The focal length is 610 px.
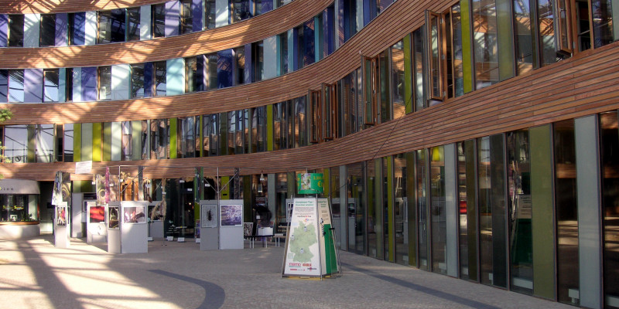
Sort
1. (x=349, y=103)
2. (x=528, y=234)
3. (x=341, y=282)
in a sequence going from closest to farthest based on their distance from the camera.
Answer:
(x=528, y=234) < (x=341, y=282) < (x=349, y=103)

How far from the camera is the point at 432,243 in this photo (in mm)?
15875

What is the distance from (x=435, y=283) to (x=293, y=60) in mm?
16904

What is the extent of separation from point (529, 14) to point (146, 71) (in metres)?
26.9

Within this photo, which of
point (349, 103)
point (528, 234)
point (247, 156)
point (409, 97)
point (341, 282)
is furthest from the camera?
point (247, 156)

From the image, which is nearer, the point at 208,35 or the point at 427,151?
the point at 427,151

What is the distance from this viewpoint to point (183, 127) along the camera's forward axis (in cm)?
3409

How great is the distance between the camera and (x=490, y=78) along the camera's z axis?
43.7 ft

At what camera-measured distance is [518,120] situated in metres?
12.2

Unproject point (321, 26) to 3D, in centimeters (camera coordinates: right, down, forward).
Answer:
(52, -554, 2619)

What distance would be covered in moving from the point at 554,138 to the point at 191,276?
9594mm

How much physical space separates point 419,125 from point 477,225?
12.8 ft

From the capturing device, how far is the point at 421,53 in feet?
55.0

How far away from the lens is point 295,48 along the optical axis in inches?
1125

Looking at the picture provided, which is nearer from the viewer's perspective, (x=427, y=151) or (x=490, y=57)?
(x=490, y=57)

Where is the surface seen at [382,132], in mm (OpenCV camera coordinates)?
(2321, -700, 19234)

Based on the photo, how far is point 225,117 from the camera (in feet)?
107

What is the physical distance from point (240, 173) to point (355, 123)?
11477 millimetres

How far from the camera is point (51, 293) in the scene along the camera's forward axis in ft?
42.8

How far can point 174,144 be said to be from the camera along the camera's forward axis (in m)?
34.3

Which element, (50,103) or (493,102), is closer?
(493,102)

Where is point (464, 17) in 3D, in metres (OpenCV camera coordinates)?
(3.68, -3.26, 14.38)

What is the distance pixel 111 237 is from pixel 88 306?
13.6 m
